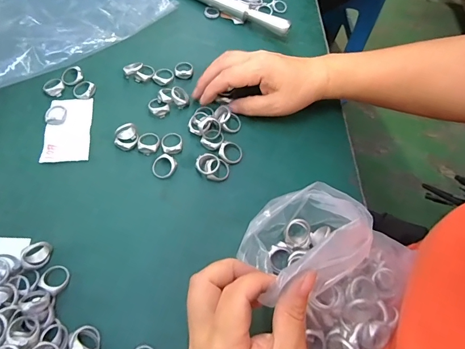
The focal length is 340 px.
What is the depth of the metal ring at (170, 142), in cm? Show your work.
Edge pixels: (171, 133), (171, 155)
True size ≈ 2.4 cm
Size in pixels = 155 − 133 = 22 px
Depth = focal length × true size / size in pixels = 340 × 2.4 / 22 = 37.1 cm
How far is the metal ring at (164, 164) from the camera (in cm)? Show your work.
Edge pixels: (164, 153), (164, 179)
True size ≈ 2.7 cm
Size in pixels = 179 − 153 = 26 px
Depth = focal length × true size / size in pixels = 340 × 2.7 / 26 = 35.3 cm
